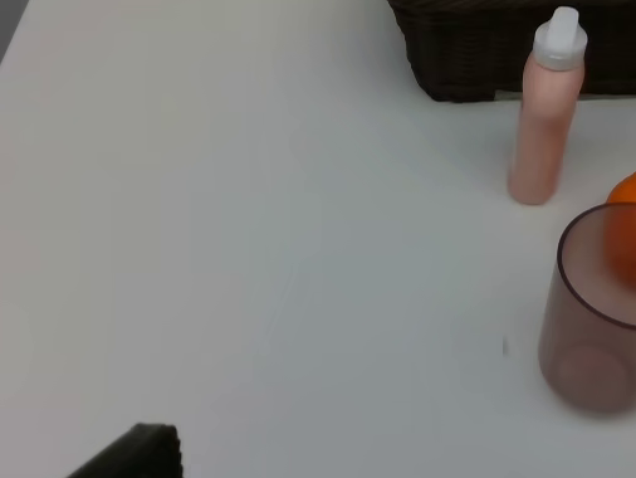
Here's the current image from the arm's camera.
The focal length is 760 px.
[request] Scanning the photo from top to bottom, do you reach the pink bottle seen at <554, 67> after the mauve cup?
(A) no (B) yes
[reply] (A) no
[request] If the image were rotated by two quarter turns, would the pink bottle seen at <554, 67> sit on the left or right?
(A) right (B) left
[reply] (B) left
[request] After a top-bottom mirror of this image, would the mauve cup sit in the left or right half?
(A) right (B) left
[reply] (A) right
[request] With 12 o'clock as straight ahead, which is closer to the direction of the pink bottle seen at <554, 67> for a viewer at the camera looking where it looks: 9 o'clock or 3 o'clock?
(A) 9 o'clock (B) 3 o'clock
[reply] (B) 3 o'clock
